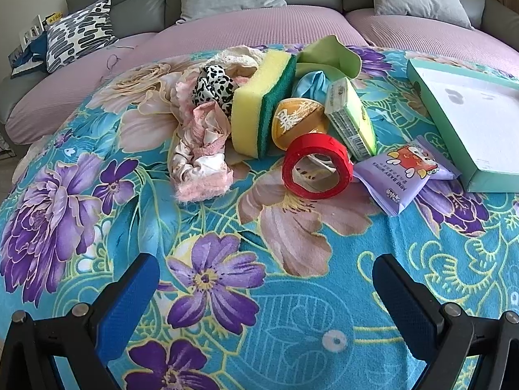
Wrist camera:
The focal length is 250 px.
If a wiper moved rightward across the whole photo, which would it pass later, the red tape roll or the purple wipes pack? The purple wipes pack
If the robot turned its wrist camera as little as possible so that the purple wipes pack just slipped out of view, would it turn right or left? Left
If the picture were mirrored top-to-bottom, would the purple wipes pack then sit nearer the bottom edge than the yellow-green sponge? No
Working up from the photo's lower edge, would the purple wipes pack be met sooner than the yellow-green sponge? Yes
